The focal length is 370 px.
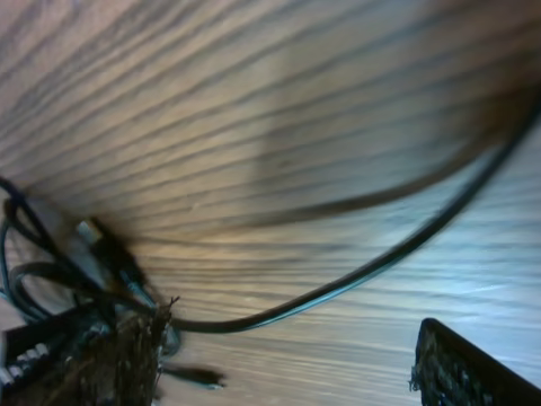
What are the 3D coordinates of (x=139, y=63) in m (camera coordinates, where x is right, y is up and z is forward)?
(-0.048, 0.051, 0.136)

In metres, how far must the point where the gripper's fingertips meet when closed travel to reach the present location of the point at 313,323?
0.087

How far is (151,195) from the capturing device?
173 mm

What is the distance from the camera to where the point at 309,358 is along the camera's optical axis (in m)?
0.194

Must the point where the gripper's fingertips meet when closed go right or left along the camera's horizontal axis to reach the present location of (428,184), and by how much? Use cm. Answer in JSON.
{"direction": "right", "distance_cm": 4.6}

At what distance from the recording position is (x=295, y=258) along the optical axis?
0.518 ft

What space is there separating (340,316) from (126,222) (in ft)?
0.383

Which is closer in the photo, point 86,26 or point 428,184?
point 428,184

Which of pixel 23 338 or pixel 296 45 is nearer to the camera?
pixel 296 45

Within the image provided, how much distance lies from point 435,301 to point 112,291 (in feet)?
0.615

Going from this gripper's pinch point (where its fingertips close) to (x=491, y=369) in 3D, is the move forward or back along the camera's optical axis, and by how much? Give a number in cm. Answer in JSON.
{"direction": "back", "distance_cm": 3.1}

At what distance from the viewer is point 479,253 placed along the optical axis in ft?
0.398

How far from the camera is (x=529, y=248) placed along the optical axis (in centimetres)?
11.3

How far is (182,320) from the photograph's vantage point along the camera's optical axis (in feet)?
0.736

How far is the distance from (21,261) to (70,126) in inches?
5.87

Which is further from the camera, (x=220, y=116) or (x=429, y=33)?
(x=220, y=116)

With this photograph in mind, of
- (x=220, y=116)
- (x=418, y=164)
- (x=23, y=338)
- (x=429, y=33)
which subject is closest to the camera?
(x=429, y=33)

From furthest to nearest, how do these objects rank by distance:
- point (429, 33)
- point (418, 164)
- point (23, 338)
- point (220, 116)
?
point (23, 338) > point (220, 116) > point (418, 164) > point (429, 33)

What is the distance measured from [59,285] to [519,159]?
28.2 centimetres

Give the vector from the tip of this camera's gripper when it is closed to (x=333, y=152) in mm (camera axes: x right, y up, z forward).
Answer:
(16, 51, 29)

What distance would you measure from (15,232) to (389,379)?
24.4 centimetres

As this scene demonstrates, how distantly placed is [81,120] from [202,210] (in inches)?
2.58

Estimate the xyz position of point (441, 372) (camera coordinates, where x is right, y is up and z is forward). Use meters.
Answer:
(0.038, -0.038, 0.079)

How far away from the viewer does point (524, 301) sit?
0.408ft

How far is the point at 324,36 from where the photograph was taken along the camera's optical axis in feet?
0.344

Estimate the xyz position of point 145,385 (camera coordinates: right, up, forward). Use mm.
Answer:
(-29, -42, 87)

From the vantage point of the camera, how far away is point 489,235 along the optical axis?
0.116m
